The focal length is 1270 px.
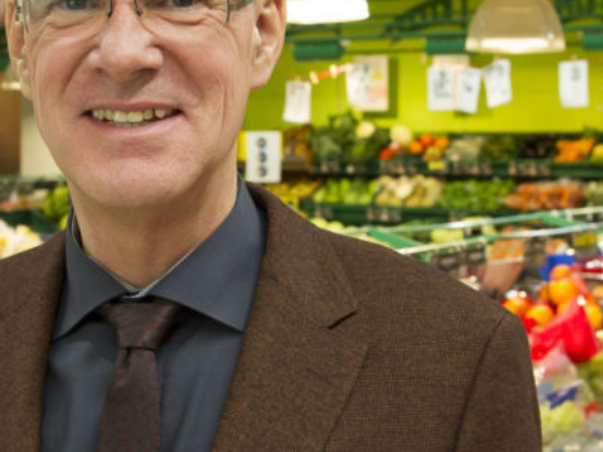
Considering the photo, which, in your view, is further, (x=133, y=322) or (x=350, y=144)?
(x=350, y=144)

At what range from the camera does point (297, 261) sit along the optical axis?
1.26 metres

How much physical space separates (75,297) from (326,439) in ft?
1.05

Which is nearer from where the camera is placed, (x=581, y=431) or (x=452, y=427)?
(x=452, y=427)

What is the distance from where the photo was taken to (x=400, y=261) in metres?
1.28

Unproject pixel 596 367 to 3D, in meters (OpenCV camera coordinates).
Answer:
(0.88, 0.42, 3.81)

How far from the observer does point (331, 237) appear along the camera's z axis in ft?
4.36

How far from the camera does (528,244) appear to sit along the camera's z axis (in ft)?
16.6

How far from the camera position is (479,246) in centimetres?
456

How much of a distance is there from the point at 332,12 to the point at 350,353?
9.94 ft

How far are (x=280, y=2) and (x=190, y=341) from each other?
0.36m

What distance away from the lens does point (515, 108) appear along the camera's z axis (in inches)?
586

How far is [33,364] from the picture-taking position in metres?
1.25

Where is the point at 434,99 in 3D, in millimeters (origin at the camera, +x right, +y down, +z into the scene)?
(1130, -1077, 10818)

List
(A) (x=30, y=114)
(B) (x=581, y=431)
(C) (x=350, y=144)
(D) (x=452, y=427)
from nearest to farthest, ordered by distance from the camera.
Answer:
(D) (x=452, y=427)
(B) (x=581, y=431)
(C) (x=350, y=144)
(A) (x=30, y=114)

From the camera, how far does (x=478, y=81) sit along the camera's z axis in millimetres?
10352

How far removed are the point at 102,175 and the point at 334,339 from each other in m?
0.27

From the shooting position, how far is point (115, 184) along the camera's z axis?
1171 mm

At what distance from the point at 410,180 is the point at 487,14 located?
28.2 ft

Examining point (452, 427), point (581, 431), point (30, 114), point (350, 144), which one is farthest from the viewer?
point (30, 114)

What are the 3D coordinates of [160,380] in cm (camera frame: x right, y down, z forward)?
(-14, 15, 122)

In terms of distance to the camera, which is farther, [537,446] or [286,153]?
[286,153]

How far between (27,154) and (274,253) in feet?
50.8
